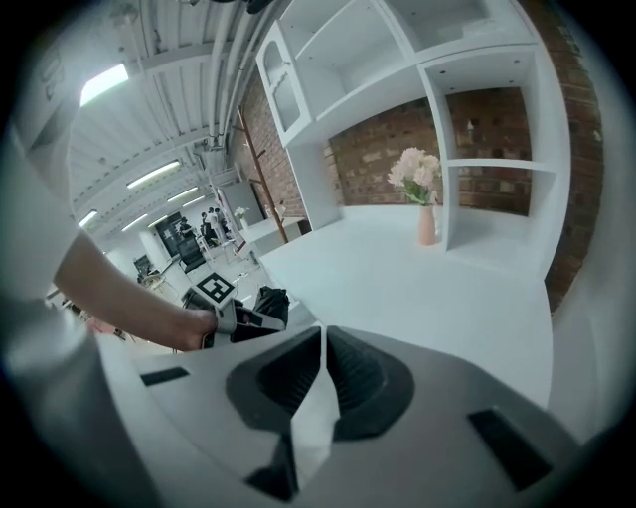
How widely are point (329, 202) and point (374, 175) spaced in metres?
0.321

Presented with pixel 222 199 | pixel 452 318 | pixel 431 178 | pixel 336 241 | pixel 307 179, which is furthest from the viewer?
pixel 222 199

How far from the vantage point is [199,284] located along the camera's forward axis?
0.212 m

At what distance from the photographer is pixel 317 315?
33.3cm

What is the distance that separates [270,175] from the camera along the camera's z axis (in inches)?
67.45

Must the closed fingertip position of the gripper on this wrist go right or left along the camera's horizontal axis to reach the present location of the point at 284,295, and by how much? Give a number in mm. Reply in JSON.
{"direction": "left", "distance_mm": 81}

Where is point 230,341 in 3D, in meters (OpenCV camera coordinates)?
(-0.147, 0.141, 0.195)

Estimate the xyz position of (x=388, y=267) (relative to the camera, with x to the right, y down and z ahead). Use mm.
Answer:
(186, 41, 405)

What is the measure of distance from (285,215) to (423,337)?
1.957 meters

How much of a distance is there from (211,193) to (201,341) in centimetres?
563.4

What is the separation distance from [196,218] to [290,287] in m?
5.436

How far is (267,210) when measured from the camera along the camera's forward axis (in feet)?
6.695

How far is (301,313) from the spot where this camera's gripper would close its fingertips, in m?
0.334

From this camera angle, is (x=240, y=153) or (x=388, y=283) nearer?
(x=388, y=283)

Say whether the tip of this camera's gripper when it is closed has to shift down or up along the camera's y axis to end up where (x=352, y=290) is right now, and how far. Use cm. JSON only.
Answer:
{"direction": "down", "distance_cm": 4.2}

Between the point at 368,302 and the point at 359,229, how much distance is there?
45.8cm

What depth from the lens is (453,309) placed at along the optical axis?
226mm

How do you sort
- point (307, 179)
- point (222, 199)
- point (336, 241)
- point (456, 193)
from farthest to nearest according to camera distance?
point (222, 199), point (307, 179), point (336, 241), point (456, 193)

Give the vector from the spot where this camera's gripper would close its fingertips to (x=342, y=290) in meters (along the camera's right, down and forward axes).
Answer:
(0.058, 0.044, 0.276)

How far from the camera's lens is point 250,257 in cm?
280.8

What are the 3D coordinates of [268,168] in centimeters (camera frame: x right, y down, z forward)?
(-67.1, -106.3, 166.2)

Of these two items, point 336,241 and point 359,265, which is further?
point 336,241

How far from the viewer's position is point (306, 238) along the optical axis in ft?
2.701

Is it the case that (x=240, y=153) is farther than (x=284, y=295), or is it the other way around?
(x=240, y=153)

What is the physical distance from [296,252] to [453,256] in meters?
0.599

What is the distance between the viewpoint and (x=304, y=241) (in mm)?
787

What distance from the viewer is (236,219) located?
7.831 feet
